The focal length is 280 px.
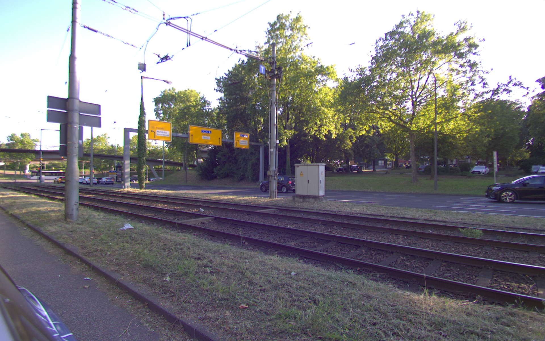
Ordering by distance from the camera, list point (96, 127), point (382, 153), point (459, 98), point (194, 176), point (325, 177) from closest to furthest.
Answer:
point (96, 127) < point (325, 177) < point (459, 98) < point (194, 176) < point (382, 153)

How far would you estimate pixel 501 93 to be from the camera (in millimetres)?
24616

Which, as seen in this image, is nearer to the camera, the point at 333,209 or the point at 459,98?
the point at 333,209

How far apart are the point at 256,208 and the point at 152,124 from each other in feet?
67.1

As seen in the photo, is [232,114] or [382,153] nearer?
[232,114]

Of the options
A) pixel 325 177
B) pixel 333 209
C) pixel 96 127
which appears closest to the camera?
pixel 96 127

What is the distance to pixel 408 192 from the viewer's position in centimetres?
2527

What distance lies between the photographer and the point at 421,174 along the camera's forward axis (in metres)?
46.2

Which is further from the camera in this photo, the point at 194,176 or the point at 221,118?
the point at 194,176

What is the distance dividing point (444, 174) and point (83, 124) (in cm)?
4884

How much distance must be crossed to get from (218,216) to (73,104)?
18.6 feet

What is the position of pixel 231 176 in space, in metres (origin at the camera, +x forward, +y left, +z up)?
(47.15, 6.12, -1.11)

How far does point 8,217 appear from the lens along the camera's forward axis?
10140mm

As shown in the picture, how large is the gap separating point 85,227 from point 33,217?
3630 mm

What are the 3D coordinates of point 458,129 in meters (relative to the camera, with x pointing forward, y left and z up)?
(29.05, -19.56, 4.03)

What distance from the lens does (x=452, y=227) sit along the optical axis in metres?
7.86

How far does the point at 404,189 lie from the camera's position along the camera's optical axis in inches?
1063

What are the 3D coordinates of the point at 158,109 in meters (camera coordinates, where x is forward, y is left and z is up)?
(64.77, 25.10, 13.30)

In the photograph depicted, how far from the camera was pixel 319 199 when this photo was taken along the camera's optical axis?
12.7 meters

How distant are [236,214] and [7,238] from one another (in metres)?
6.65

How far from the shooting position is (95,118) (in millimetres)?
8960

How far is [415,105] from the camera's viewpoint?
1046 inches

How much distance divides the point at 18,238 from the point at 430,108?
34592mm
